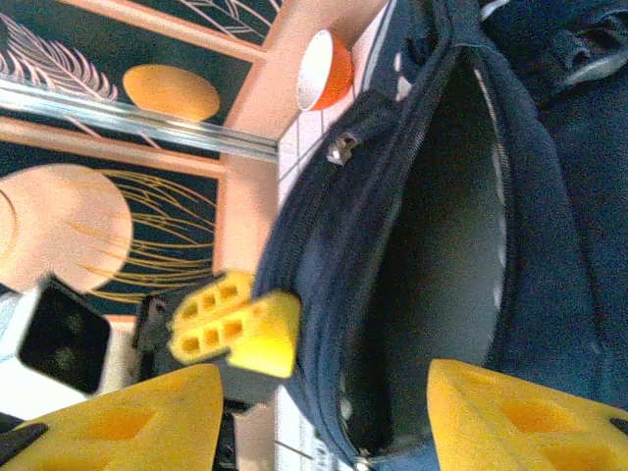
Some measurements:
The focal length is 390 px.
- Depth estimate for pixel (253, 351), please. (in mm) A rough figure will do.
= 170
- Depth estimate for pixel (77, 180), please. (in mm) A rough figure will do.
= 736
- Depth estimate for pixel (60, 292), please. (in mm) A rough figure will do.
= 173
